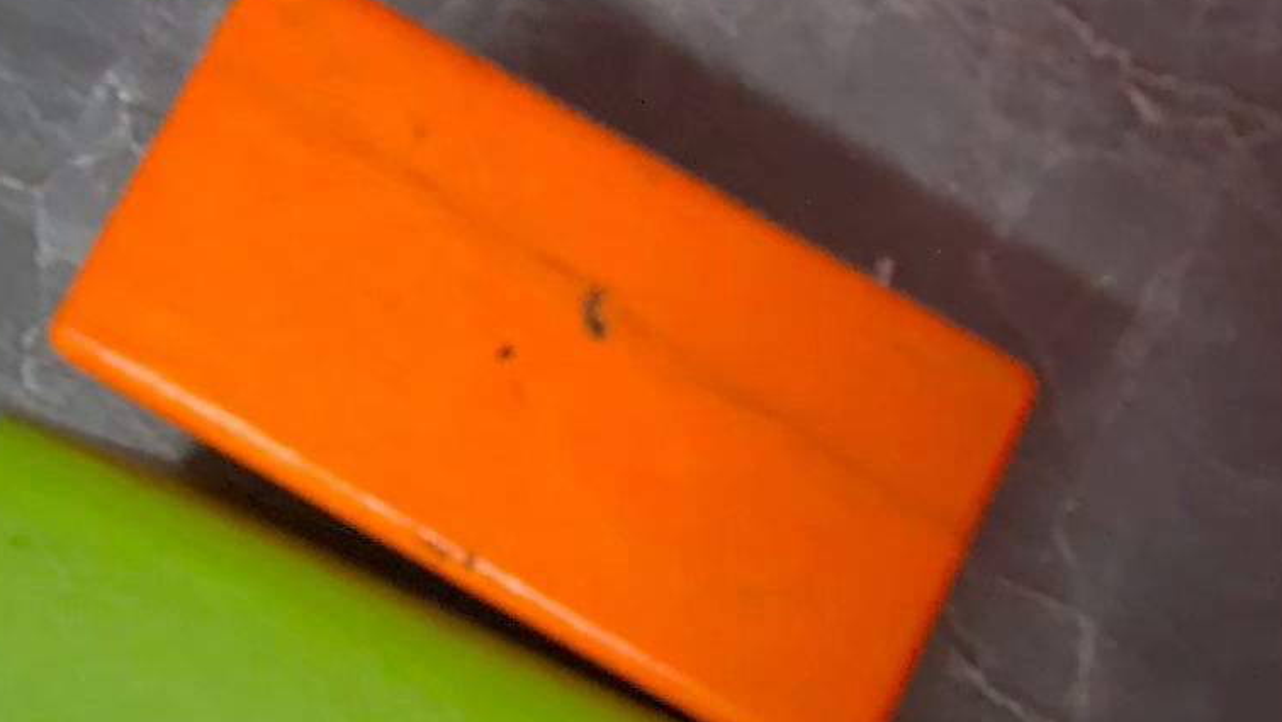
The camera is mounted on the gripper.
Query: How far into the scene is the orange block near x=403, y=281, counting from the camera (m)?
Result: ~0.075 m
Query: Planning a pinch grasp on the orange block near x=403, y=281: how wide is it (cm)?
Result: ~2.9 cm
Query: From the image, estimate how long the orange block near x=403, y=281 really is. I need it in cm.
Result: ~5.9 cm
